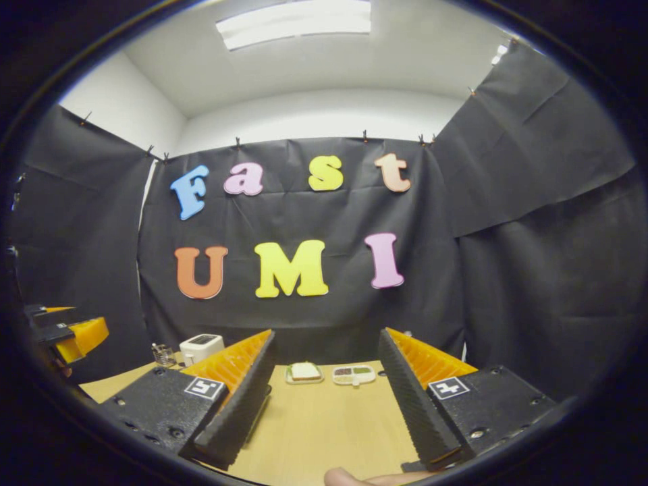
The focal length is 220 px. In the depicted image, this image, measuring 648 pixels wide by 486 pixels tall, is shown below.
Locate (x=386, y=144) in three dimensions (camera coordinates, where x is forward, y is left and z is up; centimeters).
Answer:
(135.1, -44.1, 80.1)

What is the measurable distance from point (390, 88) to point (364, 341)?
3340 millimetres

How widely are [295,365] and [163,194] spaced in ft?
4.374

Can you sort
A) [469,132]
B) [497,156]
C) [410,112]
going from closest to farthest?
[497,156], [469,132], [410,112]

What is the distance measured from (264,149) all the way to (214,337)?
4.220ft

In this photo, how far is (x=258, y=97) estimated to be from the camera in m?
2.123

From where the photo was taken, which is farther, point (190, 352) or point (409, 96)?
point (409, 96)

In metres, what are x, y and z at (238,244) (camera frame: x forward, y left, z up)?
(1.076, 0.448, -0.008)

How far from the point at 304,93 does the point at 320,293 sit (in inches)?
104.85

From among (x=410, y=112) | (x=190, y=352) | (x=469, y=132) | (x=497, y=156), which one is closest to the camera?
(x=190, y=352)

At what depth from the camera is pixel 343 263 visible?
3.521ft

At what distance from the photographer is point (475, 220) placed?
33.76 inches

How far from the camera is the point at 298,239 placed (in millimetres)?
1117

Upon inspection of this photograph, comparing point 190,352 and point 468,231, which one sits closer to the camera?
point 190,352

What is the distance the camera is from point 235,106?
1.956m

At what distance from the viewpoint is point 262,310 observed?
3.196ft

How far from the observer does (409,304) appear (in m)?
1.007

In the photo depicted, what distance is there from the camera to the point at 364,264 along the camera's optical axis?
1.058 m

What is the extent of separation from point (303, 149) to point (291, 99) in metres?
1.478

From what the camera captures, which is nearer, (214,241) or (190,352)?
(190,352)

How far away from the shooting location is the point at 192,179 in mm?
1155

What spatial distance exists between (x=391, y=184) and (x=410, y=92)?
7.892ft

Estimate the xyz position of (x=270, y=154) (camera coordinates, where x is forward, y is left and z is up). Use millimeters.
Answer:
(1286, 352, 657)
